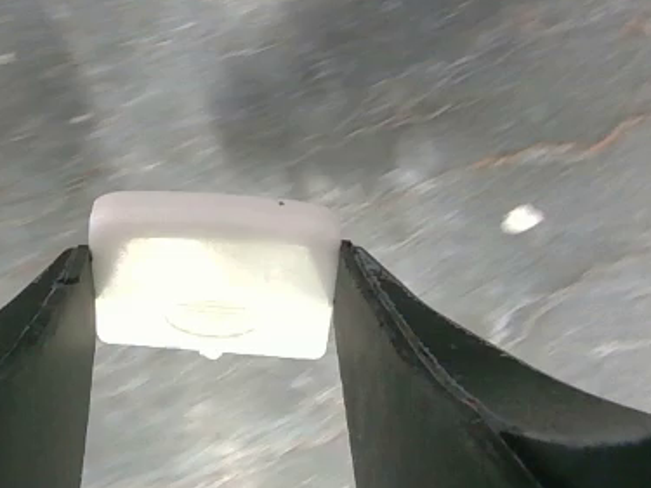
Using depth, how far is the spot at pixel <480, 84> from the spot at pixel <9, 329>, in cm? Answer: Approximately 11 cm.
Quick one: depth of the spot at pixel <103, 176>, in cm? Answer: It's 20 cm away.
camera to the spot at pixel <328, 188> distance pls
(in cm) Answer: Estimated at 19 cm.
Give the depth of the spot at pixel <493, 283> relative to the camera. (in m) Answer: 0.19 m.
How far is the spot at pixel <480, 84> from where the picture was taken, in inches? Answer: That's 7 in.
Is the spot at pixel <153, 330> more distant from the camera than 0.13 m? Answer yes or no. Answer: Yes.
